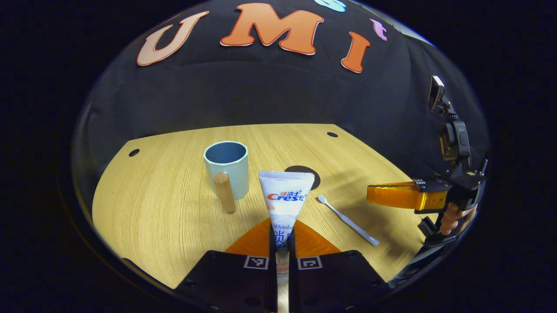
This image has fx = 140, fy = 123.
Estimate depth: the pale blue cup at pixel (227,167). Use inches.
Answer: Around 7.7in
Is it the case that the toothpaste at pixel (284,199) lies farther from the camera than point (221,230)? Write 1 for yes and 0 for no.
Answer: 0
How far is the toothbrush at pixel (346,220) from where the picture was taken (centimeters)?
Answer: Around 23.1cm
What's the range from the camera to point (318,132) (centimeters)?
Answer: Around 60.6cm
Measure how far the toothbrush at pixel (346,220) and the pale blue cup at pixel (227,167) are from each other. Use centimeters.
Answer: Around 25.1cm
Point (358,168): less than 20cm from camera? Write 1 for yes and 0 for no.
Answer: 0
